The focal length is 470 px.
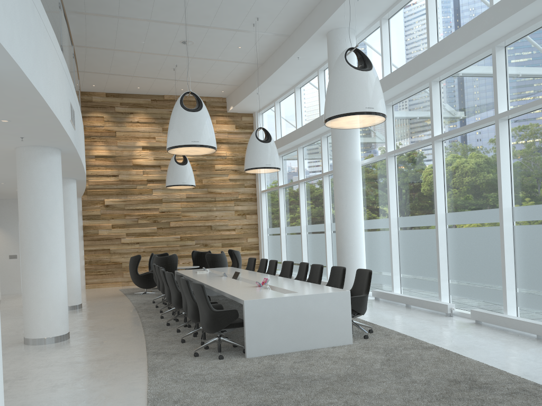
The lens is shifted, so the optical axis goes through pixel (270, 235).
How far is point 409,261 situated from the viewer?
9.74 m

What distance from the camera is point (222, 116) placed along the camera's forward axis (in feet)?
56.8

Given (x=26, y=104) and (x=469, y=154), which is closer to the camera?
(x=26, y=104)

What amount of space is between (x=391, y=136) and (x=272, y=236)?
770 cm

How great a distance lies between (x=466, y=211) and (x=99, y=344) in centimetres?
635

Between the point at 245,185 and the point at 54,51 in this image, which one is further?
the point at 245,185

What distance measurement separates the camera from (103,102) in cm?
1609

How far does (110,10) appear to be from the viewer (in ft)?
34.3

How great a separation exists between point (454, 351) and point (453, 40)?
4779mm

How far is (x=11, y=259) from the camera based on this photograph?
50.1ft

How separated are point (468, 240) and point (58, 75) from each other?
22.2 feet

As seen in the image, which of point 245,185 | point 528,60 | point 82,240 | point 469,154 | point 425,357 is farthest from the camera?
point 245,185

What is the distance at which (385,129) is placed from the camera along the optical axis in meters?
10.1

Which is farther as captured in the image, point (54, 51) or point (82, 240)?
point (82, 240)

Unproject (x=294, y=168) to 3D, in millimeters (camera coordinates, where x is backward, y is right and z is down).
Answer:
(-15218, 746, -2178)

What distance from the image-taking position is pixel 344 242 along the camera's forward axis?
10.6m

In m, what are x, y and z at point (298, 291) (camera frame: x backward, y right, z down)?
(-6.54, 0.38, 0.78)

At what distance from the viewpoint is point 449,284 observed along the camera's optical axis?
28.1 feet

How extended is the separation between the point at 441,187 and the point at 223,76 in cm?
906

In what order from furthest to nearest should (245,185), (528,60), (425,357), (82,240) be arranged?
1. (245,185)
2. (82,240)
3. (528,60)
4. (425,357)

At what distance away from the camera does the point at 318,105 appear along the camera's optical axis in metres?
13.5

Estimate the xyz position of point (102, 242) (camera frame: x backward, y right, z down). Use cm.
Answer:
(-1608, -576, 24)

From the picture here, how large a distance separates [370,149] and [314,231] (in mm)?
3769
